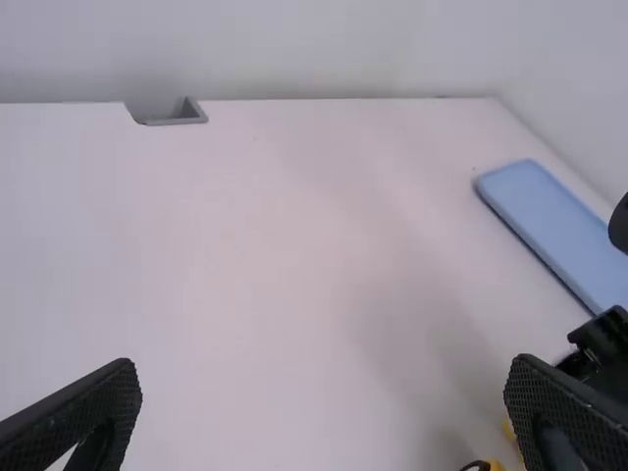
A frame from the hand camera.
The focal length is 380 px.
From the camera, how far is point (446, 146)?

~0.576 m

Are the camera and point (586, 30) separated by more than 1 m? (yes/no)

no

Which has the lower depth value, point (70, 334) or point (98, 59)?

point (70, 334)

